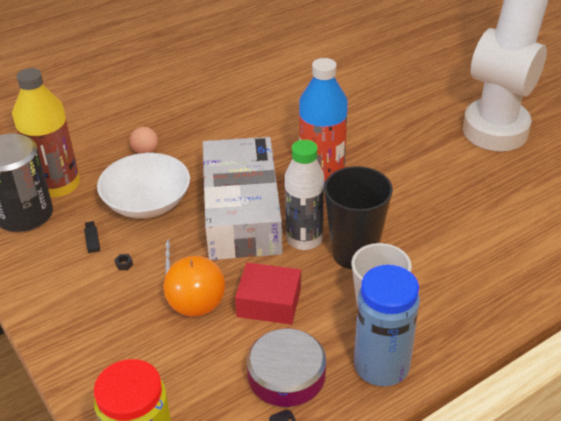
Which is nearer to us in this shot, the jar at 131,393 or the cup at 356,222? Answer: The jar.
Could you check which is nearer to the camera, point 431,29 or the can at 14,182? Answer: The can at 14,182.
How much is the distance from point 482,137 to the can at 14,182? Answer: 0.640 metres.
Depth comparison between point 482,137 and point 47,8: which is farther? Answer: Point 47,8.
Which of these is closer to the viewer: point 146,157 or point 464,61? Answer: Point 146,157.
